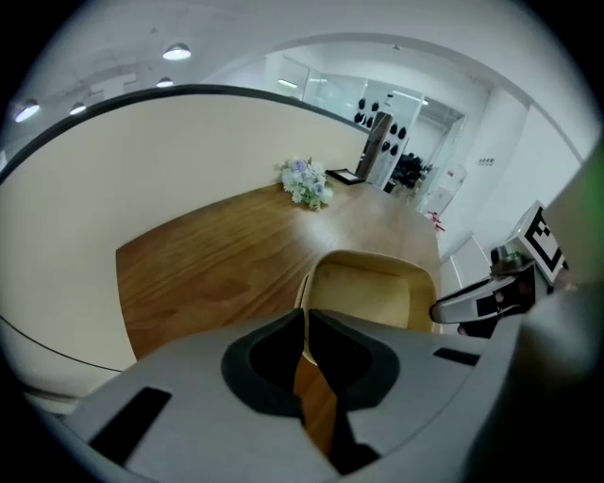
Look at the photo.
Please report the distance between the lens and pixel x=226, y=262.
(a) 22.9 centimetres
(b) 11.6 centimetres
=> (a) 22.9 centimetres
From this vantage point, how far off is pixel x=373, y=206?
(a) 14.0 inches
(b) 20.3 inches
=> (b) 20.3 inches
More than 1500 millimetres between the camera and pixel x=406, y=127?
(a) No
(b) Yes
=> (b) Yes
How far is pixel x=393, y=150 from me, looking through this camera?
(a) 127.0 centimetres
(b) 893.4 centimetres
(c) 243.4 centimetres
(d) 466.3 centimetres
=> (c) 243.4 centimetres
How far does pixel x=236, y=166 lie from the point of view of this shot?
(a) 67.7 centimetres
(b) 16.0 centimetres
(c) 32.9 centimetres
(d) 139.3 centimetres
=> (c) 32.9 centimetres
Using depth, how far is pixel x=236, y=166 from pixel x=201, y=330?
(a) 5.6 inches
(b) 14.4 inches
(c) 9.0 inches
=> (b) 14.4 inches
